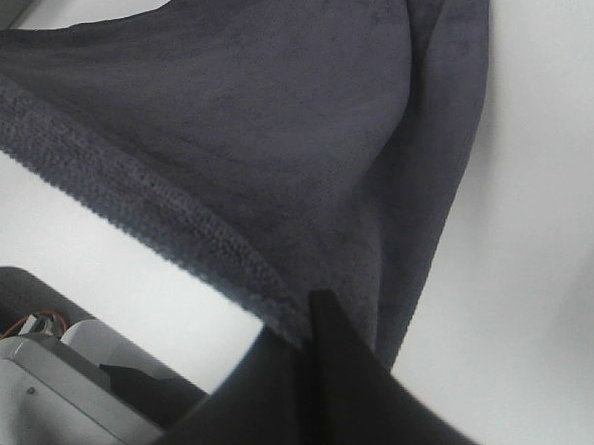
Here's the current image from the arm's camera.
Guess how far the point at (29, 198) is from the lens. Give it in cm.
47.1 centimetres
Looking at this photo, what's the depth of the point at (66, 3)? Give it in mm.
474 millimetres
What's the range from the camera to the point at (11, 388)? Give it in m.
0.656 metres
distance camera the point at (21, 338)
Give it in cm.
68.7 centimetres
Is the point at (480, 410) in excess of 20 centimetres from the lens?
yep
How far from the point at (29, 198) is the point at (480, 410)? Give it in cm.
42.8 centimetres
